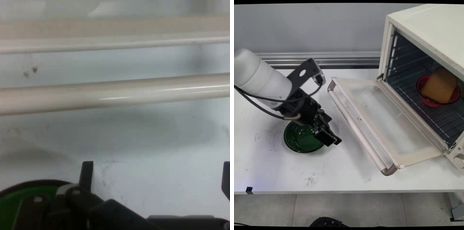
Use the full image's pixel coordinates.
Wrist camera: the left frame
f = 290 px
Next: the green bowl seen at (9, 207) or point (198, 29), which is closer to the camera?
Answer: point (198, 29)
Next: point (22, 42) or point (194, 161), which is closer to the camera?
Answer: point (22, 42)
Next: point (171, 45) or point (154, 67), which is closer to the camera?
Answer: point (171, 45)
